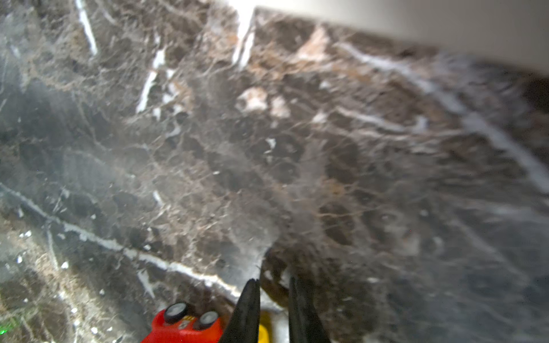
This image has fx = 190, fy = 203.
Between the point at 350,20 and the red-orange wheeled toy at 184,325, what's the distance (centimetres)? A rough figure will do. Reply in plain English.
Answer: Somewhere around 16 centimetres.
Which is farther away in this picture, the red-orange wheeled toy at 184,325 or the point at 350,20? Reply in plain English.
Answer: The red-orange wheeled toy at 184,325 is farther.
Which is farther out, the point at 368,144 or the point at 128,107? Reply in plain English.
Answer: It's the point at 128,107.
